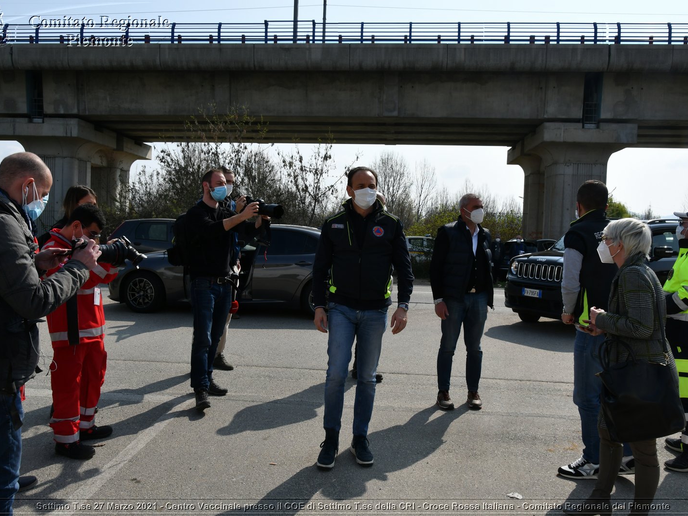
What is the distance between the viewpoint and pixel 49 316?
159 inches

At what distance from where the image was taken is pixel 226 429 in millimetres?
4584

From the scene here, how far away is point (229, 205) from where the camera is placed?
5.62m

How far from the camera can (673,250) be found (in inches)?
394

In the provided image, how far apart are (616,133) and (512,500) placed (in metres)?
22.8

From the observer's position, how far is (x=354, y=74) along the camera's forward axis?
75.4 feet

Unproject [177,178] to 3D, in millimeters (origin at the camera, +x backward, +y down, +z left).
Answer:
(-22451, -3174, 6671)

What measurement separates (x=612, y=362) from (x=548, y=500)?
1.03m

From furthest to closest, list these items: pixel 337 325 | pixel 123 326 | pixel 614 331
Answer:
pixel 123 326 → pixel 337 325 → pixel 614 331

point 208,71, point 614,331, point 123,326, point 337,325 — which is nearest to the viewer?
point 614,331

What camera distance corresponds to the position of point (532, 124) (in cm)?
2408

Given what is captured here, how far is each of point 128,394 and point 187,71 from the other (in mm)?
20618

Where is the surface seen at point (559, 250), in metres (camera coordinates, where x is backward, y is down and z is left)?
(-9.89, -0.14, -3.84)

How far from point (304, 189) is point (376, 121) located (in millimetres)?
5174

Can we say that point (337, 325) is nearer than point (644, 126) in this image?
Yes

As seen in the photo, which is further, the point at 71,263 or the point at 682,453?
the point at 682,453

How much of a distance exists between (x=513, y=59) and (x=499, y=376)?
60.9 feet

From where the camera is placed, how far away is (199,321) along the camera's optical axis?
508 cm

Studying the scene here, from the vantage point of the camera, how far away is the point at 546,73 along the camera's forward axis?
22.6 metres

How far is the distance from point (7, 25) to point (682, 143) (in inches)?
1236

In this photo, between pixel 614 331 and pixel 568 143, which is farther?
pixel 568 143

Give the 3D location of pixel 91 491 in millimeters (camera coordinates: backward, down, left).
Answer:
(-3495, 1448, 1570)

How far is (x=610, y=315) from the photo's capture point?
3.11 m
